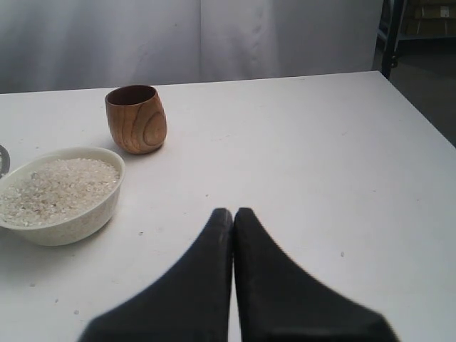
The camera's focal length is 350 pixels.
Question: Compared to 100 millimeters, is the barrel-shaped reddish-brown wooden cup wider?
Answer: No

